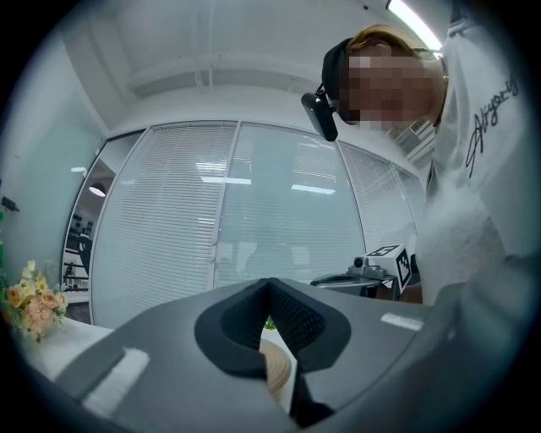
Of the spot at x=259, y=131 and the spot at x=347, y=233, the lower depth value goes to the spot at x=347, y=233.
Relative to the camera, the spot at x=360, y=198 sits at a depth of 101.7 cm.
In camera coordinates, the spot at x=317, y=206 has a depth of 90.6 cm.
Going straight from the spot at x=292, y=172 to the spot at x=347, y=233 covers 63.4 cm.
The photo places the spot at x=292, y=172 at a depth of 97.9 cm.
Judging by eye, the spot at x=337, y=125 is 142.5 cm from the camera.
